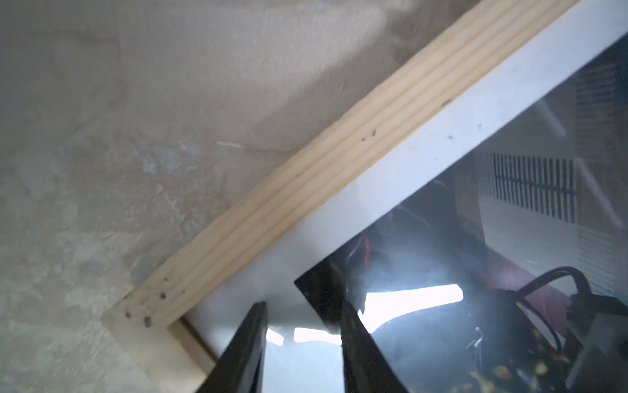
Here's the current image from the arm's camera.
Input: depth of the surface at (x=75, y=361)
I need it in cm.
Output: 11.3
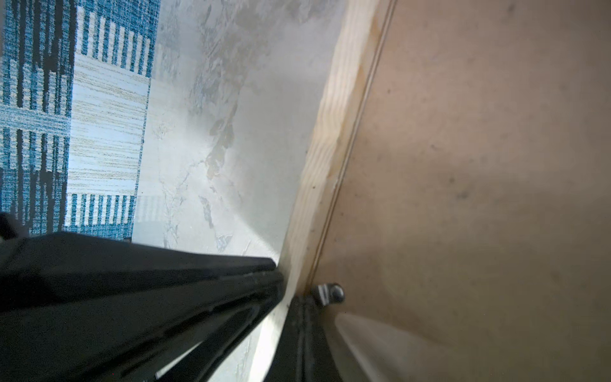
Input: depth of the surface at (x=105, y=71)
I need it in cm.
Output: 41.4
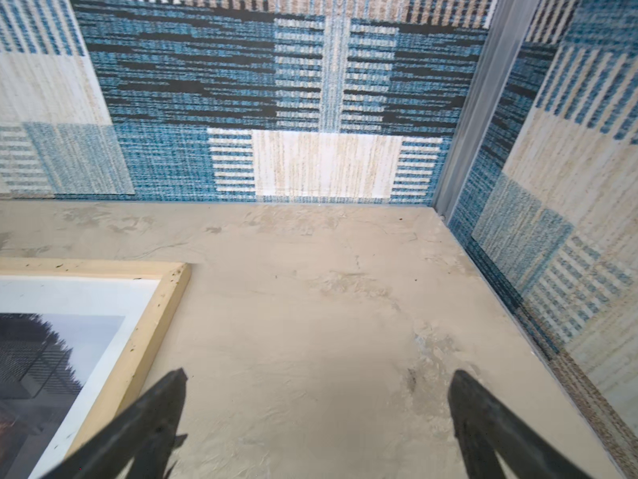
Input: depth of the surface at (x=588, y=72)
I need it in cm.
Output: 27.8
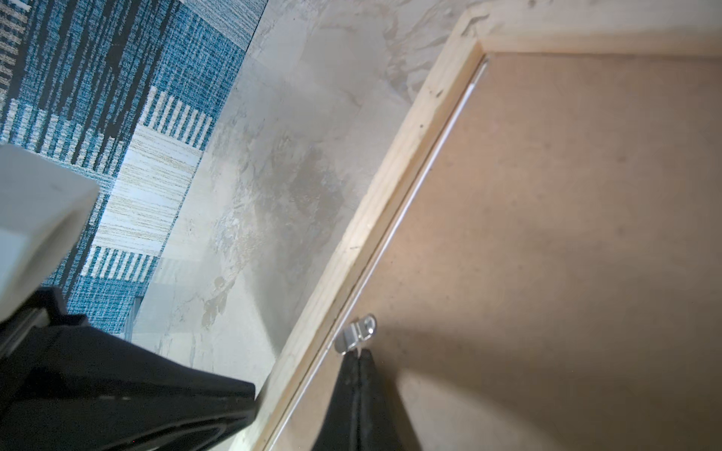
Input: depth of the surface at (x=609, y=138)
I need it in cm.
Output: 6.7
